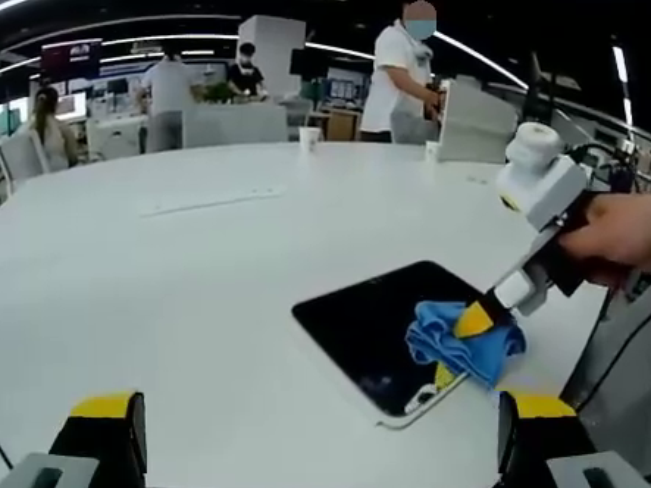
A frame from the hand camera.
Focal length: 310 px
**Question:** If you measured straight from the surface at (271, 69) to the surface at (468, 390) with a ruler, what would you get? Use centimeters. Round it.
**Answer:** 530 centimetres.

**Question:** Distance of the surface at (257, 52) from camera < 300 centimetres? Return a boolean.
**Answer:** False

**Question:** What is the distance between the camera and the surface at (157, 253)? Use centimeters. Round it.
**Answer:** 41 centimetres.

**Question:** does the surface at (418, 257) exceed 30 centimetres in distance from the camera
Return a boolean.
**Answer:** True

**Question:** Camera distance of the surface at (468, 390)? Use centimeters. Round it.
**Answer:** 24 centimetres.

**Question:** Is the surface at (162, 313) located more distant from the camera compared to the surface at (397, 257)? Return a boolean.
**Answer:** False

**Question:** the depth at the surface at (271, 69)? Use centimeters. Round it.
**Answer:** 449 centimetres.

